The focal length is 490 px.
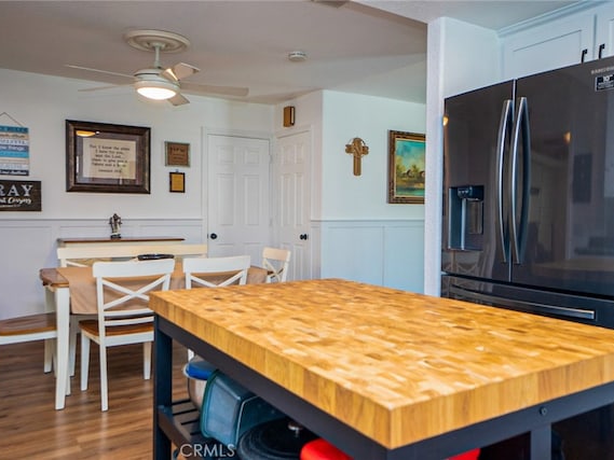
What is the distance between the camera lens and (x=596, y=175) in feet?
6.09

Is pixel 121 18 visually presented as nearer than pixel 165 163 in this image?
Yes

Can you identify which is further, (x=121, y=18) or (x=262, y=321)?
(x=121, y=18)

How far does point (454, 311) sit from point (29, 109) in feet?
14.5

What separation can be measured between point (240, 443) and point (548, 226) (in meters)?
1.54

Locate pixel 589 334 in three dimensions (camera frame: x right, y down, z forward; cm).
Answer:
(55, 20, 94)

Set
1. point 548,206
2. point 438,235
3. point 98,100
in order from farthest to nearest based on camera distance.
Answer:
point 98,100, point 438,235, point 548,206

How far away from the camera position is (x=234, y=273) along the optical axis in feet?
10.5

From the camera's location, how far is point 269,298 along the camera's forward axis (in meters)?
1.35

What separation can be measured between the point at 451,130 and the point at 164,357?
71.0 inches

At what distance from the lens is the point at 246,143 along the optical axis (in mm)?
5433

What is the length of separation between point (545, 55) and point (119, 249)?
3.29 m

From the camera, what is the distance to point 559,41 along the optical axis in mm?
2575

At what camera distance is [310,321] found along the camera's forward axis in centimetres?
105

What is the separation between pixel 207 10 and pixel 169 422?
8.03 feet

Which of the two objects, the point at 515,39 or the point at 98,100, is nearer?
the point at 515,39

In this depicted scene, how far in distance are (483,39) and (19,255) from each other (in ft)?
13.4

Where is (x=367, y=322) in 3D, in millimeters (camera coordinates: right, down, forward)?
(129, 197, 1035)

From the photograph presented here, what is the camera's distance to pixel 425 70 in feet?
13.7

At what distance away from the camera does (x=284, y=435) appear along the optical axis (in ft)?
3.71

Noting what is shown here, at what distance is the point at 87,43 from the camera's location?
358 cm

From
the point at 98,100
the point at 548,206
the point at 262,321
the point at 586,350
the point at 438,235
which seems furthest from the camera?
the point at 98,100

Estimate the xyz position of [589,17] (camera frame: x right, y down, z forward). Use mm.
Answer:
(1426, -1072, 2425)
